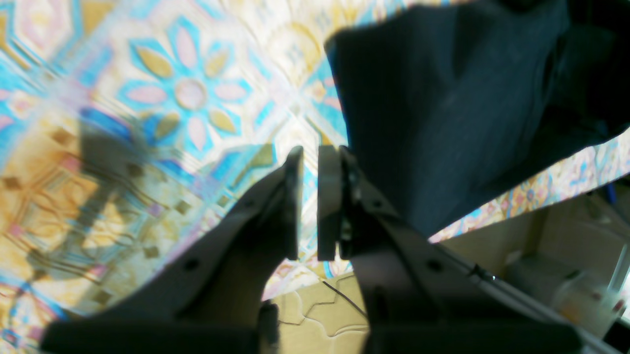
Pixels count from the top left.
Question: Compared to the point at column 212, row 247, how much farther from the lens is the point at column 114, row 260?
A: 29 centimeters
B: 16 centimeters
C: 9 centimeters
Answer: C

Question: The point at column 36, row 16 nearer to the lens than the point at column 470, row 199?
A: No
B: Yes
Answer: B

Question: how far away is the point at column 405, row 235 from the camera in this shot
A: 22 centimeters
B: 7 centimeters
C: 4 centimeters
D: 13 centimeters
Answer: B

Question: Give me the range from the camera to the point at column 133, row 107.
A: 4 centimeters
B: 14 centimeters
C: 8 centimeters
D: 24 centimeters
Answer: B

